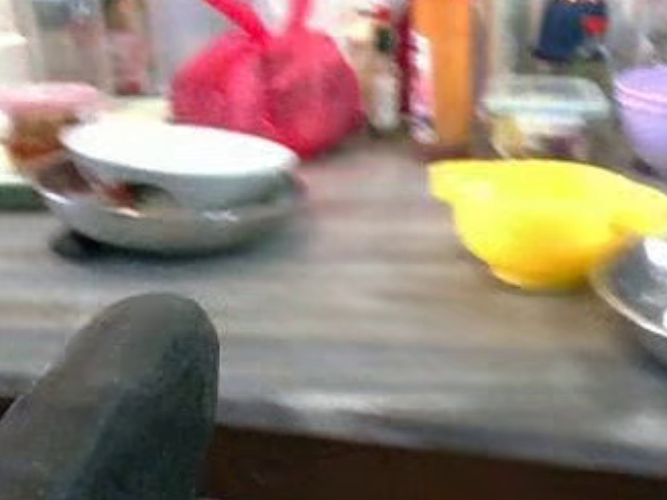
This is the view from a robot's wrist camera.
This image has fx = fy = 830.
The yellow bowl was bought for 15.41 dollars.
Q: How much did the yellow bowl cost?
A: 15.41 dollars
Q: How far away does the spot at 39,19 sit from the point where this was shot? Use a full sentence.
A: The distance between the camera and the spot at 39,19 comes out to 85.3cm.
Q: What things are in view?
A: Yellow bowl, white dish, metal pan, metal bowl, tied bag, purple bowl, clear container, orange bottle-like object, countertop
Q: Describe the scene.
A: A blurry view shows a greyish countertop with bowls, containers and a tied pinkish-red bag on it. A yellow colander-like bowl sits on the right, and a white dish rests on a metal pan on the left. A dark gripper finger reaches in from the lower left.
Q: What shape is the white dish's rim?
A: The white dish's rim looks oval from this angle.
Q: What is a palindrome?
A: A palindrome is a word or phrase that reads the same forwards and backwards.
